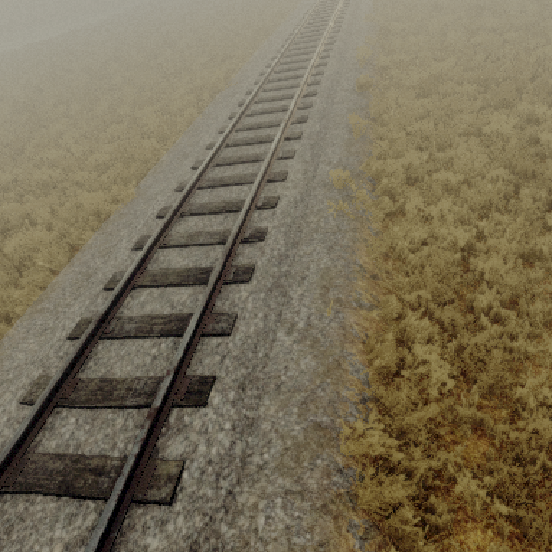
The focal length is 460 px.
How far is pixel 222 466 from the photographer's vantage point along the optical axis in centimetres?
488

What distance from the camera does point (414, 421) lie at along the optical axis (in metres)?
4.93

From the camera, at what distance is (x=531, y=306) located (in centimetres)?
597

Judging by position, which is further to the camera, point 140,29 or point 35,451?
point 140,29

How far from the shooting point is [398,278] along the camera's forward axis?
711 centimetres

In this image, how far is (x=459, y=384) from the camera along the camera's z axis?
18.7 feet

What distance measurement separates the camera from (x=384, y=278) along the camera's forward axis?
23.9 feet

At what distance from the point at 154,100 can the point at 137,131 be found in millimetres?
4094

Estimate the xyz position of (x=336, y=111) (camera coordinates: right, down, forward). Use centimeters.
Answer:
(169, -460, 1249)

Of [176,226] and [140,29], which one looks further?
[140,29]

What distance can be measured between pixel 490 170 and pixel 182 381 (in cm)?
675

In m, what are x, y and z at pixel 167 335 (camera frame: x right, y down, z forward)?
(-1.46, 0.79, 6.46)

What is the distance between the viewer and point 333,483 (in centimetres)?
464

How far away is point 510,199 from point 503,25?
12.1 m

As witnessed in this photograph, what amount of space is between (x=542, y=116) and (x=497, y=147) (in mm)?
1776

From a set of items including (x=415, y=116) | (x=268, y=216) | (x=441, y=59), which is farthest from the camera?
(x=441, y=59)

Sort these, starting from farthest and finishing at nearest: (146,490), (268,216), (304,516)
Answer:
(268,216)
(146,490)
(304,516)

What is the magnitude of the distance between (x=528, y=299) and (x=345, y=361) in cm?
284

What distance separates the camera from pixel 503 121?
9.56m

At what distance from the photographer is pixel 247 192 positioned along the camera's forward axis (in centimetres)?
942

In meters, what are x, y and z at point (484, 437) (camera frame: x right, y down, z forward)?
(2.32, 1.77, 5.13)

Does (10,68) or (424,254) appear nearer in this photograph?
(424,254)

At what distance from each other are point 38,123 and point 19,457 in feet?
54.6
